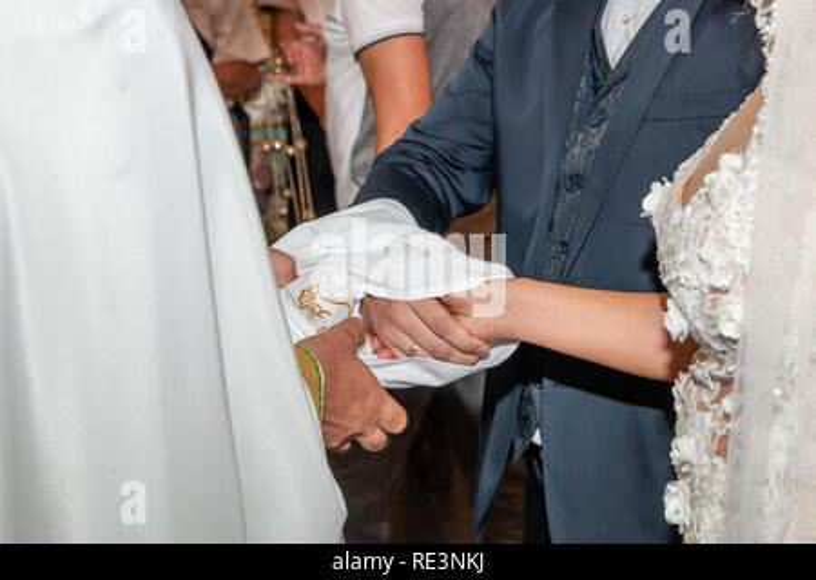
Of the bride's white wedding dress seen at [706, 318] and the embroidered white towel seen at [381, 272], the more remote from the camera is the embroidered white towel.
The bride's white wedding dress seen at [706, 318] and the embroidered white towel seen at [381, 272] are 41 cm apart.
